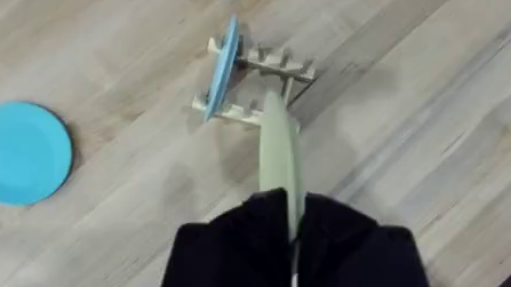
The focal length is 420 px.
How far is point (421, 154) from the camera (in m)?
0.517
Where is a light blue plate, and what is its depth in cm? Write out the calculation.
Pixel: (16, 153)
Edges: (17, 102), (17, 204)
Apparent span = 204 - 102 = 102 px
Actual span ≈ 11.3 cm
Distance from the camera = focal length · actual span / apparent span = 420 · 11.3 / 102 = 46.5 cm
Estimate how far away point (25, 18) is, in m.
0.473
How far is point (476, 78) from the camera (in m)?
0.523
